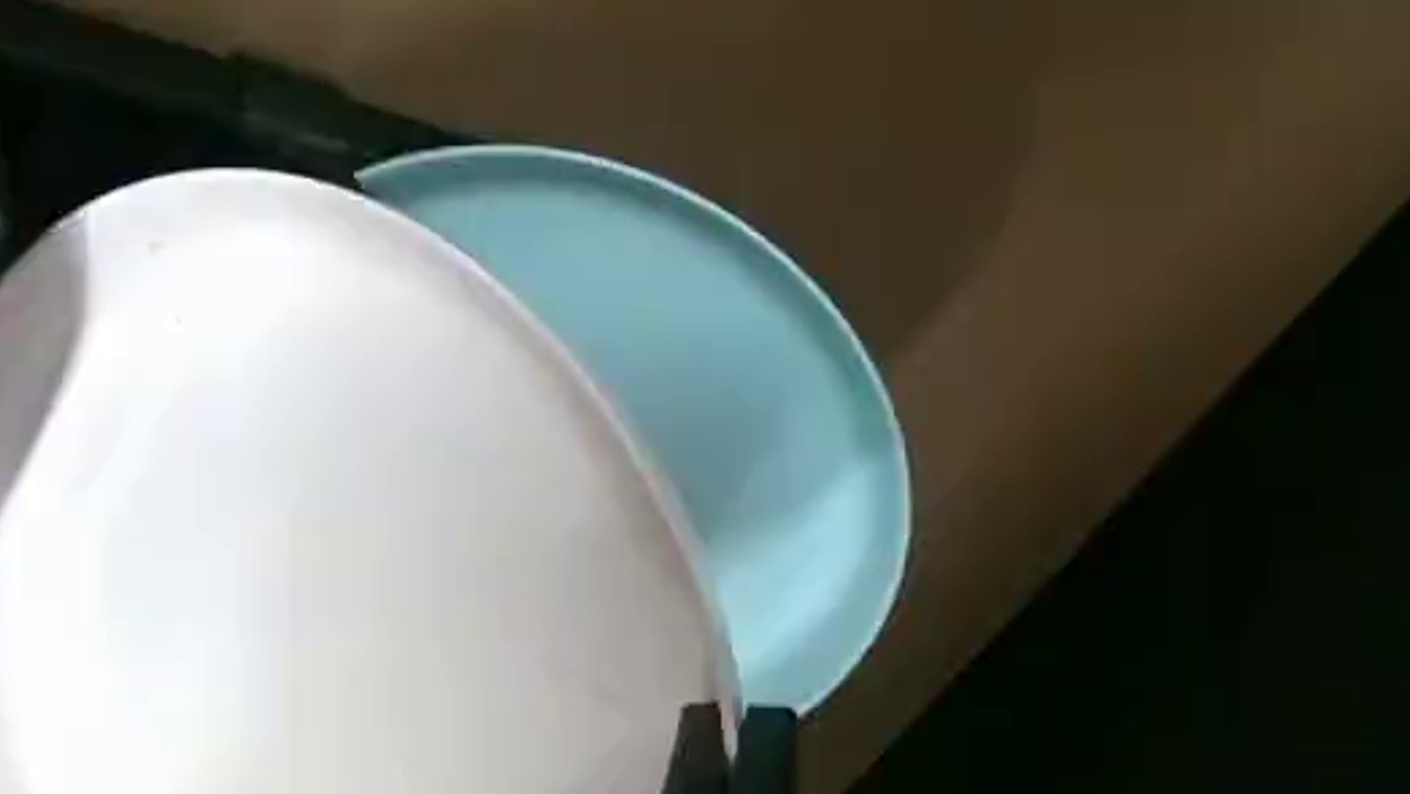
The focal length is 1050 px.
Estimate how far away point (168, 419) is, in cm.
18.5
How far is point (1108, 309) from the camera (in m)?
0.49
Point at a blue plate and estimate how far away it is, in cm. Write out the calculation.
Pixel: (733, 436)
Edge pixels: (525, 147), (883, 629)
Size in pixels = sqrt((883 - 525)^2 + (629 - 147)^2) = 600 px
Physical size: about 14.8 cm
Depth = focal length * physical size / size in pixels = 1050 * 14.8 / 600 = 25.9 cm
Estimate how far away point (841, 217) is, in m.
0.36
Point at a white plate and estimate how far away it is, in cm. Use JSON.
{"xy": [311, 573], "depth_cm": 18.2}
